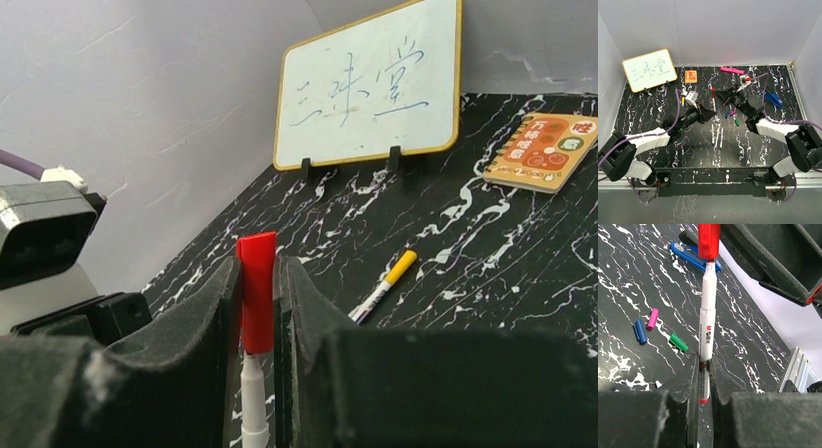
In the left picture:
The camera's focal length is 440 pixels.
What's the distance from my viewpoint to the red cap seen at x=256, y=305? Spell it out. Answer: Fifteen centimetres
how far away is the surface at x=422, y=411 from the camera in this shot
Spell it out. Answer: Three centimetres
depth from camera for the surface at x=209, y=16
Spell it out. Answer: Sixty-nine centimetres
